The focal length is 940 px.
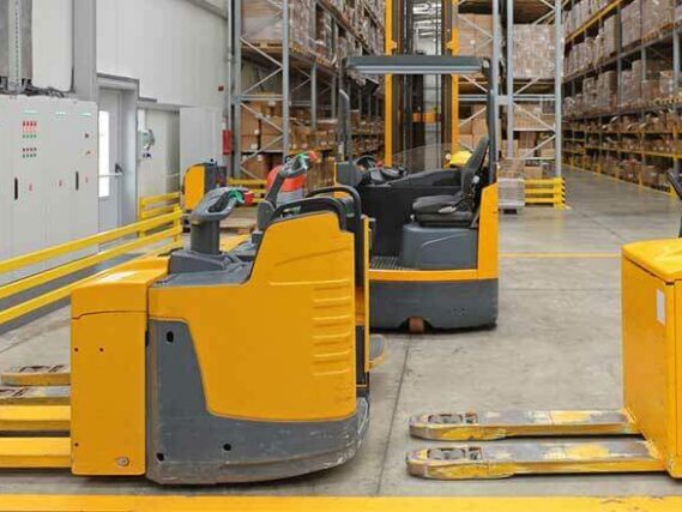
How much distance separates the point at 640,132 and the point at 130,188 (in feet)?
41.1

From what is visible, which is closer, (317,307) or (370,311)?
(317,307)

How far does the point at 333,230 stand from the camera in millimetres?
3481

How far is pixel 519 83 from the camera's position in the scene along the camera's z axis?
18.4 m

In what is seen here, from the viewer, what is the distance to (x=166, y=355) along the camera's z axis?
3.50 metres

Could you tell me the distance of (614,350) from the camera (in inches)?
234

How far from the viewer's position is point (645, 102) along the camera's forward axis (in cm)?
1985

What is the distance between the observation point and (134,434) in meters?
3.57

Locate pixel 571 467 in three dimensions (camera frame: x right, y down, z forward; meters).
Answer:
(0.90, 0.83, 3.61)

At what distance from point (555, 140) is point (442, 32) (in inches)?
292

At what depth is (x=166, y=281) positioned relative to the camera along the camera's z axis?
11.9 feet

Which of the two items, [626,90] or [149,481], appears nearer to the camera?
[149,481]

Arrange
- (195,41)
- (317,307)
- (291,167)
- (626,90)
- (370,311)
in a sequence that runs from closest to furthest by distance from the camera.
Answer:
(317,307) < (291,167) < (370,311) < (195,41) < (626,90)

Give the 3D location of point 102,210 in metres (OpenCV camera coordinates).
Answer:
(-3.12, -0.60, 12.79)

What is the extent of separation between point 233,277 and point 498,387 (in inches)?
82.8

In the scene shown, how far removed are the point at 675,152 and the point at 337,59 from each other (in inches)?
307

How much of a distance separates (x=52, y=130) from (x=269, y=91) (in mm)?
11424

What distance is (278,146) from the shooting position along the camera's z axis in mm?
16789

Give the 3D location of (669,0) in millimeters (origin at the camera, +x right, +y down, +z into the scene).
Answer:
(6364, -4967, 17720)

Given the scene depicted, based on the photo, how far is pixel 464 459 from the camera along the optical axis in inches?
146

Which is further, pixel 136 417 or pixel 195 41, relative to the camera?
pixel 195 41

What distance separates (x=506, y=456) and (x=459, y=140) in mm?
12758

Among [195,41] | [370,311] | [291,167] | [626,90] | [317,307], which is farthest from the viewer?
[626,90]
